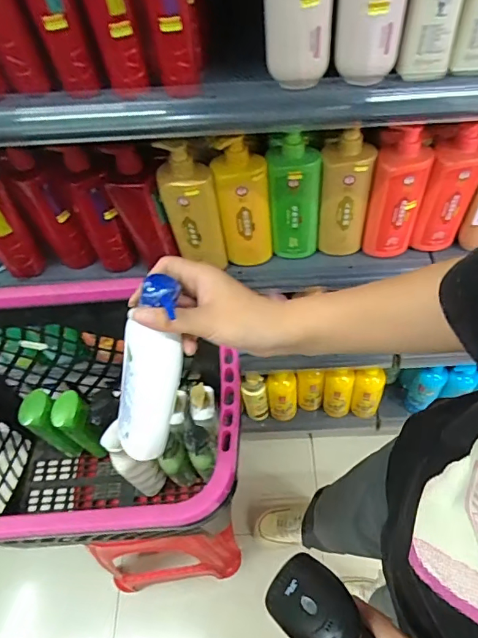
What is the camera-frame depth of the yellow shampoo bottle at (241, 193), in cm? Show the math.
Opposite edges: (233, 136), (257, 265)
True span across the view ≈ 22.1 cm
Span in the image = √((257 - 233)² + (265 - 136)²) = 131 px
Focal length ≈ 450 px
Depth = focal length · true span / span in the image = 450 · 22.1 / 131 = 75.9 cm
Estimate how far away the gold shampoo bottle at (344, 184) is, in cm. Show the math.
Opposite edges: (350, 128), (345, 255)
True span across the view ≈ 21.9 cm
Span in the image = √((350 - 345)² + (255 - 128)²) = 127 px
Depth = focal length · true span / span in the image = 450 · 21.9 / 127 = 77.6 cm
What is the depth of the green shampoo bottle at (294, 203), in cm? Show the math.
Opposite edges: (293, 131), (293, 259)
True span across the view ≈ 22.1 cm
Span in the image = 259 - 131 = 128 px
Depth = focal length · true span / span in the image = 450 · 22.1 / 128 = 77.7 cm
